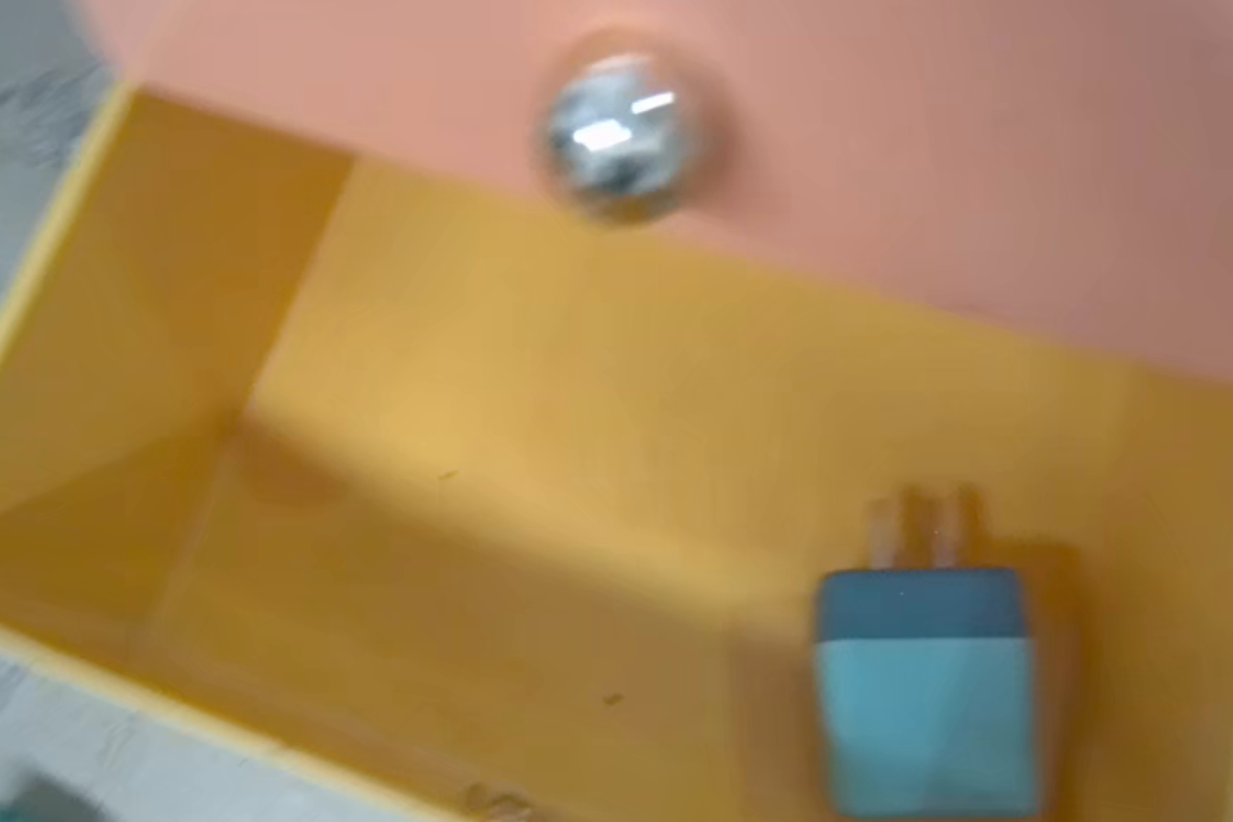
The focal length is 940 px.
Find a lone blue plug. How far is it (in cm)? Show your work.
Pixel: (929, 704)
Endpoints: (814, 664), (1034, 652)
Apparent span = sqrt((1034 - 814)^2 + (664 - 652)^2) = 220 px
Real span ≈ 4.3 cm
Depth = focal length * real span / apparent span = 940 * 4.3 / 220 = 18.4 cm
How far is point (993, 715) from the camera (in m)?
0.184
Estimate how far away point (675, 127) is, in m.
0.114
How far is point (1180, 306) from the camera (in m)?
0.124
